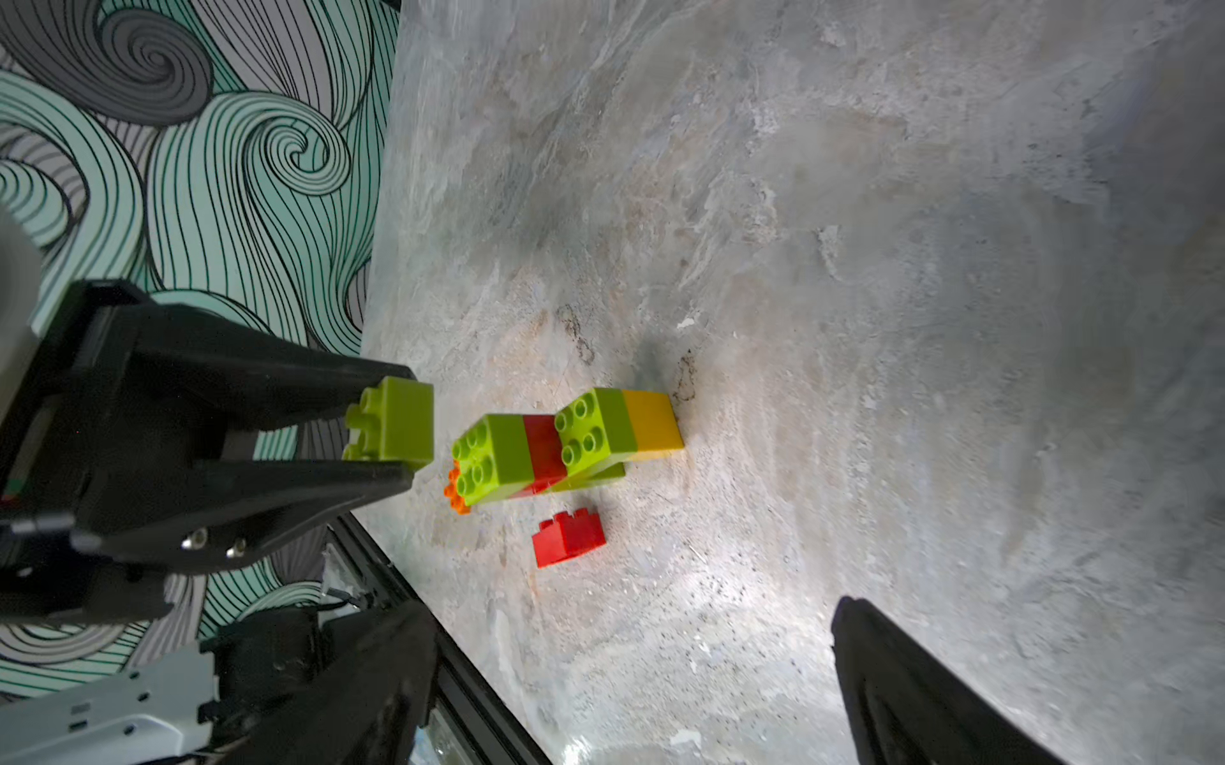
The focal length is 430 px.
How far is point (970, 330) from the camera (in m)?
0.16
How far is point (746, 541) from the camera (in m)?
0.21
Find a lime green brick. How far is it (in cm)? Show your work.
Location: (393, 415)
Opposite edges: (345, 419), (432, 426)
Size in the image = √((432 − 345)² + (426 − 419)²) = 87 px
Real size ≈ 3.6 cm
Depth = focal length × real size / size in the image = 430 × 3.6 / 87 = 17.8 cm
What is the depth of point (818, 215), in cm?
19.4
